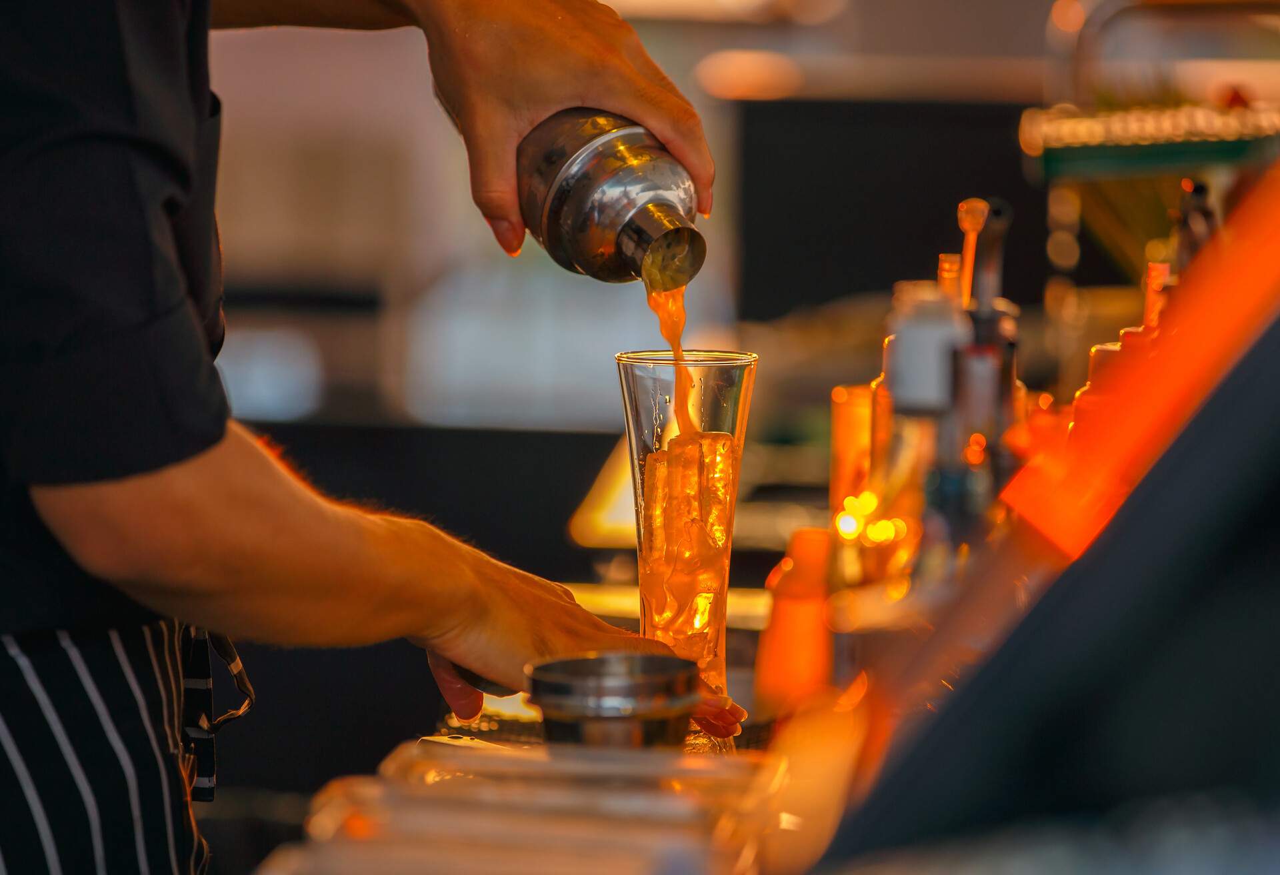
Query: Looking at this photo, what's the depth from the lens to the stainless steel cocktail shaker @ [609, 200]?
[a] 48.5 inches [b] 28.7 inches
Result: [a] 48.5 inches
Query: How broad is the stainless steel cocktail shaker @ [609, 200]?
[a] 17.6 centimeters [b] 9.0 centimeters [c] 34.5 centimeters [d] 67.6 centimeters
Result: [b] 9.0 centimeters
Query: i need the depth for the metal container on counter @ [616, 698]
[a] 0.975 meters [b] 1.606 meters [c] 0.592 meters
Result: [a] 0.975 meters
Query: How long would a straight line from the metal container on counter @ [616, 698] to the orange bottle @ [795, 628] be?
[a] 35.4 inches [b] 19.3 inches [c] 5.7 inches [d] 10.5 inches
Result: [b] 19.3 inches
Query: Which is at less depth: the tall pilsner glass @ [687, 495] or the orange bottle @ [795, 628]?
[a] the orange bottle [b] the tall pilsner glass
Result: [b] the tall pilsner glass
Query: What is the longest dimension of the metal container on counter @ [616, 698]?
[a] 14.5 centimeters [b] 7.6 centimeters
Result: [b] 7.6 centimeters
